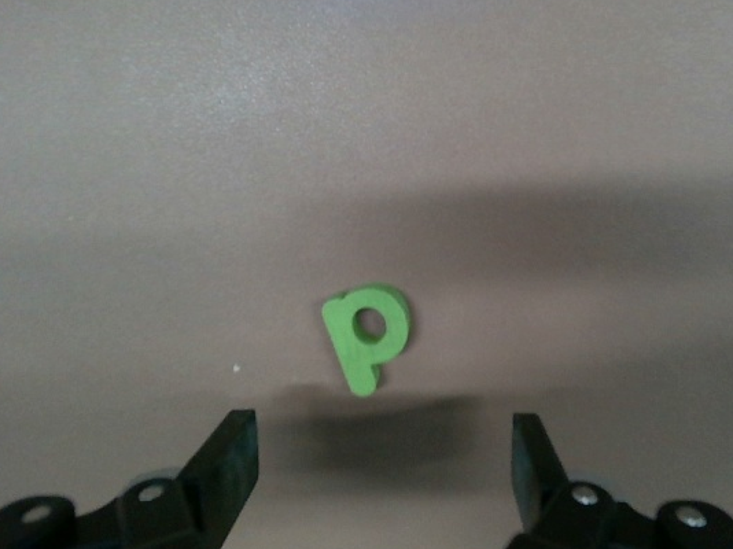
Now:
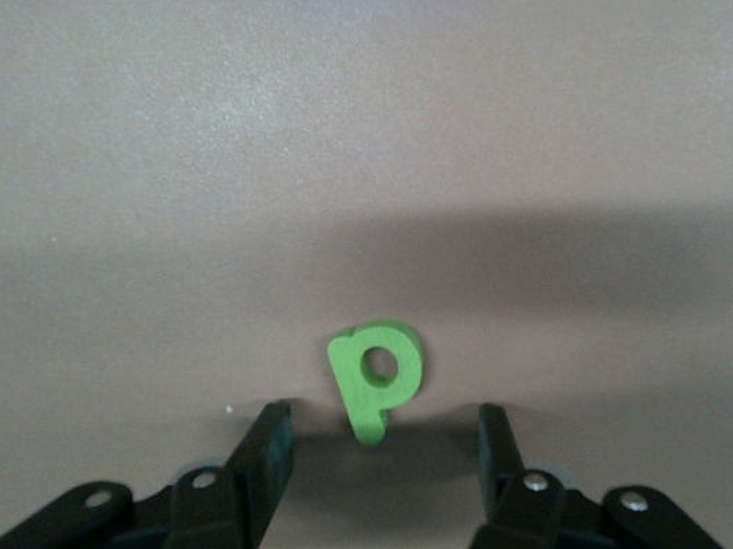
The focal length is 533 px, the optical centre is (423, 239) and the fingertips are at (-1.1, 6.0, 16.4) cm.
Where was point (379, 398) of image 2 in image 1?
[370, 354]
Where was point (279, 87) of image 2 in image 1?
[269, 71]
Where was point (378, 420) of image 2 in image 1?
[370, 374]
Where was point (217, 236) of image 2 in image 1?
[218, 211]
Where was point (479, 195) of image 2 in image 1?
[458, 167]
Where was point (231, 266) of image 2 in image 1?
[232, 239]
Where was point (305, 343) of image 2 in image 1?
[301, 307]
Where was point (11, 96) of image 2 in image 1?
[25, 88]
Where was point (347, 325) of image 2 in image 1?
[340, 289]
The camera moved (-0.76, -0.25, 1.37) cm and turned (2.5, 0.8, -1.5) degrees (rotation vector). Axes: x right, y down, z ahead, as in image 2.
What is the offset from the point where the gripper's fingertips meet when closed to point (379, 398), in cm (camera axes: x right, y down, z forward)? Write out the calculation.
Match in image 1: (370, 354)
Lens distortion: small
Without the rotation = (370, 354) rotated by (-2.5, -0.8, 1.5) degrees = (359, 377)
Parallax in y = 377 - 398 = -21 px
Pixels from centre = 377 - 239 = 138 px
Depth = (focal length · move down - pixels from centre · move ahead) / parallax = (533 · (-0.25) - 138 · 1.37) / (-21) = (-133.25 - 189.06) / (-21) = -322.31 / (-21) = 15.3 cm
Right of the camera = (x - centre x) · depth / focal length = (379 - 423) · 15.3 / 533 = -1.3 cm
Down from the camera = (y - centre y) · depth / focal length = (398 - 239) · 15.3 / 533 = 4.6 cm
From the fingertips = (right, down, depth) - fingertips = (-1.3, 4.6, 15.3) - (-1.1, 6.0, 16.4) = (-0.2, -1.4, -1.1) cm
If I closed now, would that point be between the fingertips? maybe
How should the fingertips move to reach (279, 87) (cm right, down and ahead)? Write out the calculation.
Match in image 1: (269, 71)
Lens distortion: small
Without the rotation = (269, 71) rotated by (-2.5, -0.8, 1.5) degrees = (267, 92)
Parallax in x = 267 - 279 = -12 px
Pixels from centre = 267 - 423 = -156 px
Depth = (focal length · move right - pixels from centre · move ahead) / parallax = (533 · (-0.76) - (-156) · 1.37) / (-12) = (-405.08 - (-213.72)) / (-12) = -191.36 / (-12) = 15.9 cm
Right of the camera = (x - centre x) · depth / focal length = (279 - 423) · 15.9 / 533 = -4.3 cm
Down from the camera = (y - centre y) · depth / focal length = (87 - 239) · 15.9 / 533 = -4.5 cm
From the fingertips = (right, down, depth) - fingertips = (-4.3, -4.5, 15.9) - (-1.1, 6.0, 16.4) = (-3.2, -10.5, -0.5) cm
If I closed now, would that point be between the fingertips? no
